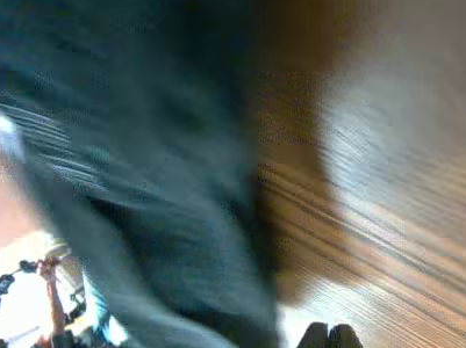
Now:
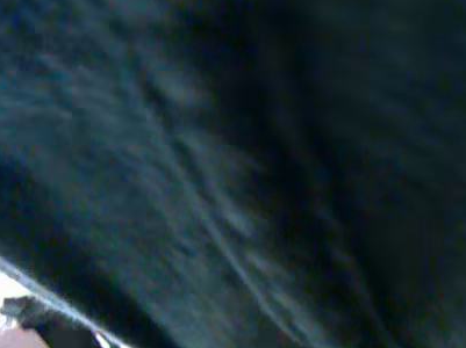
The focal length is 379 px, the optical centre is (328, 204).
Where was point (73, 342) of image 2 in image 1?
out of view
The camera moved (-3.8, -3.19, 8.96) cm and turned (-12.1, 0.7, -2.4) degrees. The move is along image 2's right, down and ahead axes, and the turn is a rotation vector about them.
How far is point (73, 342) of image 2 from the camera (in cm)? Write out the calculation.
Match in image 1: out of view, so can't triangulate
Depth ≈ 38.1 cm
